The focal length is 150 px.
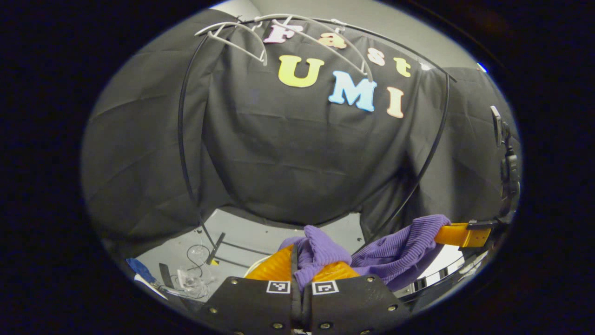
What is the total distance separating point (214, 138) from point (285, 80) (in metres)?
0.706

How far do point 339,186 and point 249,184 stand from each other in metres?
0.692

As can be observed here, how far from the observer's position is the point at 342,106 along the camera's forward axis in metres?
0.934

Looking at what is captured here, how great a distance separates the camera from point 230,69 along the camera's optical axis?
2.466 ft

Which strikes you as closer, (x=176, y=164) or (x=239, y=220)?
(x=176, y=164)

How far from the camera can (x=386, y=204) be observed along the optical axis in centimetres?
114.1

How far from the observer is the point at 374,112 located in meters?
0.946

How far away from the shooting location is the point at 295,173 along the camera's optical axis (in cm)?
105.9

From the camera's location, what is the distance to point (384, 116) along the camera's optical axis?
37.53 inches

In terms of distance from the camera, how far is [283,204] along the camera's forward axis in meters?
1.134

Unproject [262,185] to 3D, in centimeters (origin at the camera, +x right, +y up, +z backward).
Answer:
(-26.5, -13.7, -109.0)

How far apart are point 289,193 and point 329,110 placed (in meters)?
0.753

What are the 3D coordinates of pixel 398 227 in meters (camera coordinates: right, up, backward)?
(0.819, -0.537, -0.922)

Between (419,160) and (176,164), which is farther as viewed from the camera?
(419,160)

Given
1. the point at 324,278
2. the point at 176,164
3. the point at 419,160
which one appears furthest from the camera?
the point at 419,160

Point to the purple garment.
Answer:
(395, 253)

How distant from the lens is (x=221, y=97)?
2.762 feet

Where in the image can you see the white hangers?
(300,33)

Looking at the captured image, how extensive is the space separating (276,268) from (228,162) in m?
1.081
